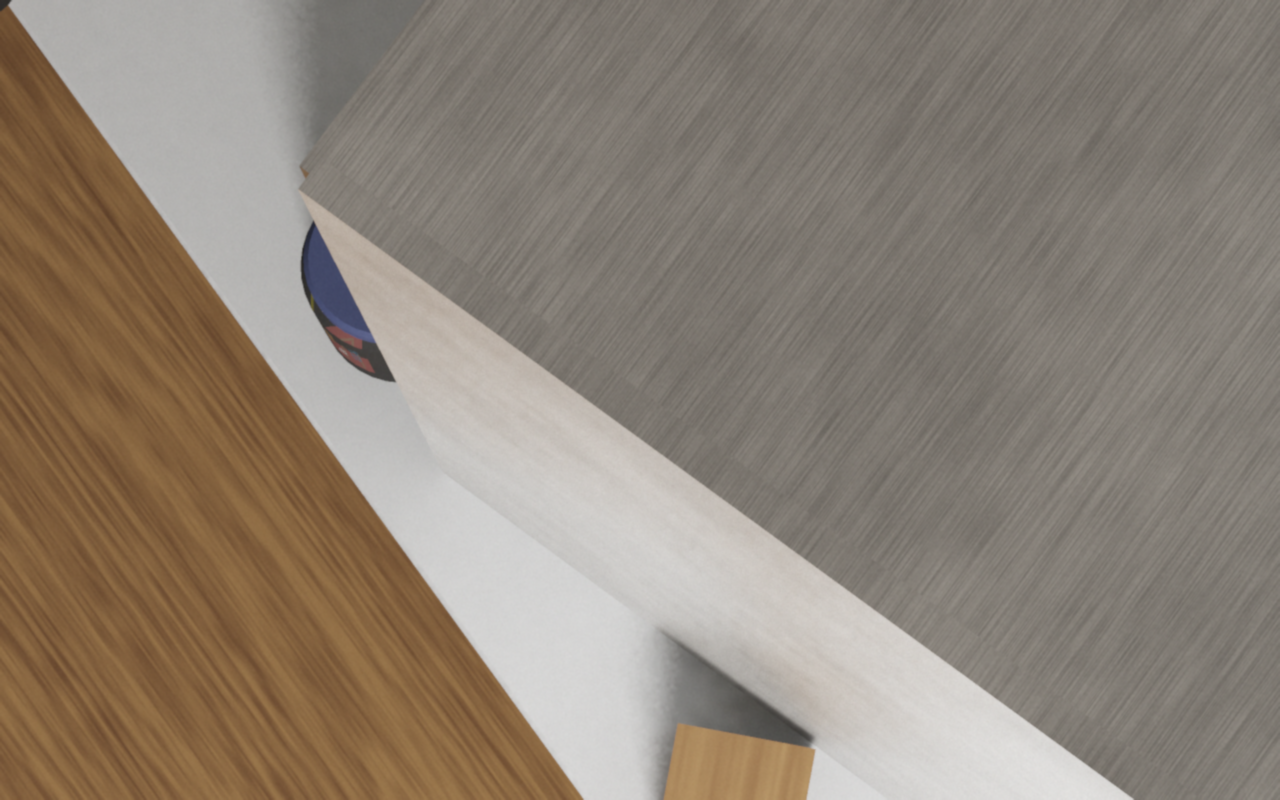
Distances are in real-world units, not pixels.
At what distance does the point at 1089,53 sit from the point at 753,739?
64.0 cm

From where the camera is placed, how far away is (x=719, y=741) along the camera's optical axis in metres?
1.676

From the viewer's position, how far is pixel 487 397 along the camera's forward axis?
1265 mm

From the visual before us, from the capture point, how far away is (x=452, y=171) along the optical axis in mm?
1079

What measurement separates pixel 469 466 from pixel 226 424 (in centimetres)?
83.7

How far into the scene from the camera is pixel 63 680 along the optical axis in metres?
2.403

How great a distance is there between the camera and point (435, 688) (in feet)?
7.876

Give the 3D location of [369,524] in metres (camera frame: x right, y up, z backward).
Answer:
(-0.156, -0.072, -2.413)

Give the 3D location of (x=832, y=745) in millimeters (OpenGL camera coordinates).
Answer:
(76, -137, -1655)

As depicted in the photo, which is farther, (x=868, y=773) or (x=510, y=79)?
(x=868, y=773)

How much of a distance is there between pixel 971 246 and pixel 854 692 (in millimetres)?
300

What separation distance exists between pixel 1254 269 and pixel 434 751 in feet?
4.498

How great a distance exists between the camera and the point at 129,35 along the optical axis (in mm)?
1772

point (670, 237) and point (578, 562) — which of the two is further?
point (578, 562)

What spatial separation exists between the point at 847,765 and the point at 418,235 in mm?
673

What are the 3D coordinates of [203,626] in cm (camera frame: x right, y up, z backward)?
(-25.2, -13.1, -240.6)

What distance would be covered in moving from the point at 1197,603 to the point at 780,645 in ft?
1.067

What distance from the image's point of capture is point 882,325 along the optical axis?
3.519ft

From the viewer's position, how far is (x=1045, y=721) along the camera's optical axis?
105.9cm

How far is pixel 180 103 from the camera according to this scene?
176.8 centimetres

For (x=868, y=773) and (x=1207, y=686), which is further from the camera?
(x=868, y=773)
